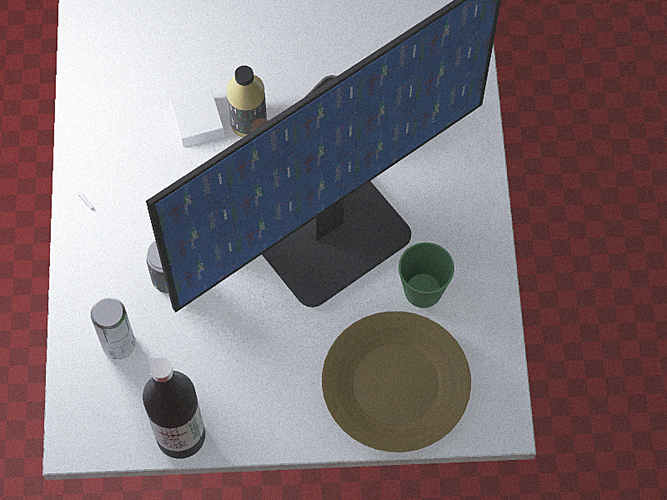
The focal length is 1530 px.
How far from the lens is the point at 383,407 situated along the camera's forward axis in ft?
7.751

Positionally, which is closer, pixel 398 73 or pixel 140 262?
pixel 398 73

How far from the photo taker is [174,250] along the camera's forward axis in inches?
83.50

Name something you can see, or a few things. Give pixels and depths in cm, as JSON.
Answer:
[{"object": "monitor", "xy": [325, 167], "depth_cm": 223.4}, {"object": "can", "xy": [112, 327], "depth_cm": 228.0}]

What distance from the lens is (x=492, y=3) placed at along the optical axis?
7.099 feet

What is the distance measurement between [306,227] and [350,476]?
931 mm

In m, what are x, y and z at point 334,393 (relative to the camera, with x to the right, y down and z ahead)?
(0.002, 0.222, 2.359)

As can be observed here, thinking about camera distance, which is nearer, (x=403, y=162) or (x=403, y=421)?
(x=403, y=421)

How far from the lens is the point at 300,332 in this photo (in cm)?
241.9

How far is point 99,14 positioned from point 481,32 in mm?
770

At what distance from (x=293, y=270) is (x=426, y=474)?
0.955 meters

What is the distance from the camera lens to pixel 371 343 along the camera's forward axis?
240.3 centimetres

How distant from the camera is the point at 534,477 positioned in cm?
325.3

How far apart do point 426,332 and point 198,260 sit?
0.413 meters

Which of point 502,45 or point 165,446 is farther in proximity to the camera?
point 502,45

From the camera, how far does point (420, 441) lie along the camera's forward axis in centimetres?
232.6

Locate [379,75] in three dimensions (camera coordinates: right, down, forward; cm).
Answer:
(6.4, -24.1, 210.8)

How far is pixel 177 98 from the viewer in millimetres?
2559
